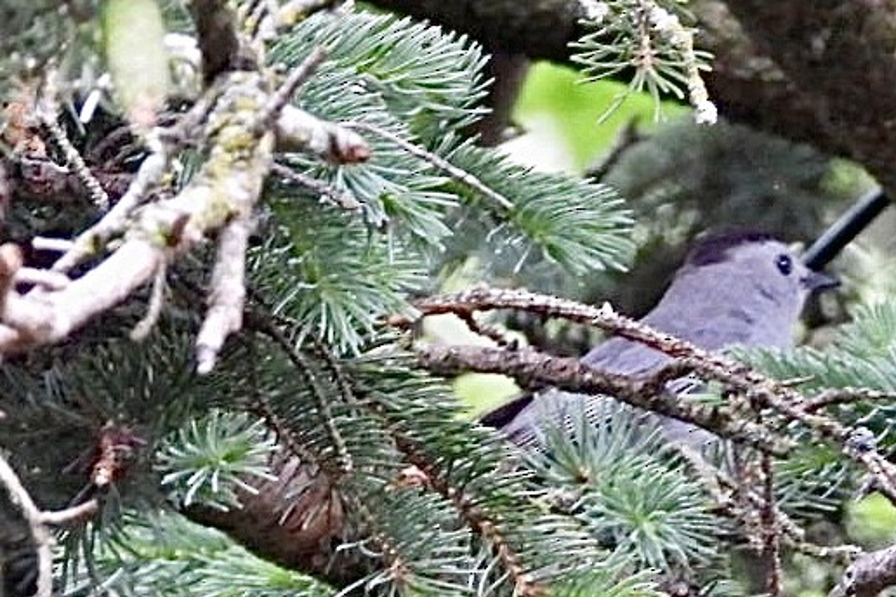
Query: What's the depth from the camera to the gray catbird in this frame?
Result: 38.6 inches
